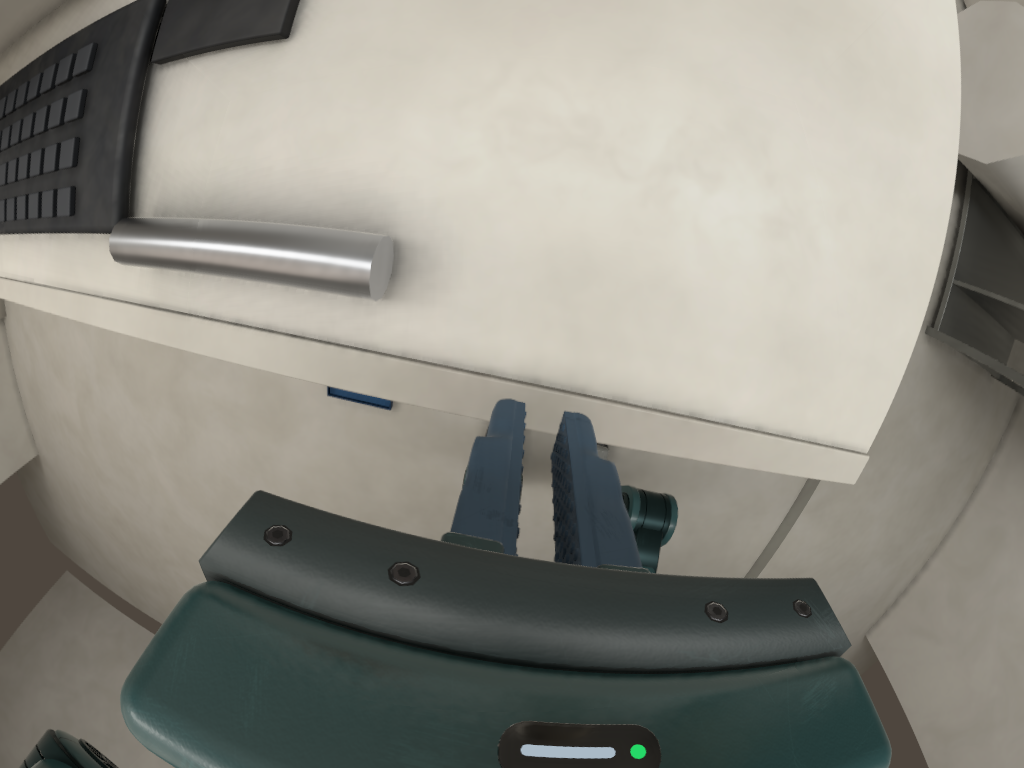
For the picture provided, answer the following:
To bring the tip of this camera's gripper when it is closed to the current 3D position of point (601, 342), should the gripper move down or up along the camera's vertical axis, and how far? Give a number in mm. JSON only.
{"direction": "up", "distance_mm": 41}

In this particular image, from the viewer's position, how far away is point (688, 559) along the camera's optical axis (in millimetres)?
1342

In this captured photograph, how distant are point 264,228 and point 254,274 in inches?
1.03

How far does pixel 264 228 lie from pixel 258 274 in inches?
1.02

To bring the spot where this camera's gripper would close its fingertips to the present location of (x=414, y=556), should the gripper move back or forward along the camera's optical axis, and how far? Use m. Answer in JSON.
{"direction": "back", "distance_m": 0.093}

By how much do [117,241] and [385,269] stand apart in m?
0.209

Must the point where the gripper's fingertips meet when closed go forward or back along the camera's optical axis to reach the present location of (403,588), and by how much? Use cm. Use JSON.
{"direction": "back", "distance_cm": 9.9}

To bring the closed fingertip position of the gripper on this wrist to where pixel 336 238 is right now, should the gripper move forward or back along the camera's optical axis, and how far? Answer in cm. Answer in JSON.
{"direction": "forward", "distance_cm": 4.0}

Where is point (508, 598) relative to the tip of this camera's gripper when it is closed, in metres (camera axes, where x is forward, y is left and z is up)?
(-0.097, 0.010, -0.014)

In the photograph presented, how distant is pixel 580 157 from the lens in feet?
0.656

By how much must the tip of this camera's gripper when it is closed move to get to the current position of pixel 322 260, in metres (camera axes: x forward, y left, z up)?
(0.038, 0.105, 0.079)

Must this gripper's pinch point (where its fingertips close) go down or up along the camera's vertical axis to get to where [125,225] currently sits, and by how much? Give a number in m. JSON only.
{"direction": "up", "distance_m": 0.126}

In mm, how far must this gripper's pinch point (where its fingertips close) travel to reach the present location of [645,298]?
122

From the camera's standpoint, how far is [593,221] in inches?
8.41

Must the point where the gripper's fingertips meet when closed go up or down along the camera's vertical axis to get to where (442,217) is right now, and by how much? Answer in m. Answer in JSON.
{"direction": "up", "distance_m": 0.109}

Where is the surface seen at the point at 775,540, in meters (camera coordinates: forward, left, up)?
(1.299, -1.006, -0.598)

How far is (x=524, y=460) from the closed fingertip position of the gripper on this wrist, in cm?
106.6

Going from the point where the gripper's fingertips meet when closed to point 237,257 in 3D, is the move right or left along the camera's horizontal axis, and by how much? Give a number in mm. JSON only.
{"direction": "left", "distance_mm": 162}

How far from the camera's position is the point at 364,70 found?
7.17 inches

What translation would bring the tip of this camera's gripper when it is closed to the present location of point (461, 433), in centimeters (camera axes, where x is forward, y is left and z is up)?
(102.2, 15.3, -12.4)
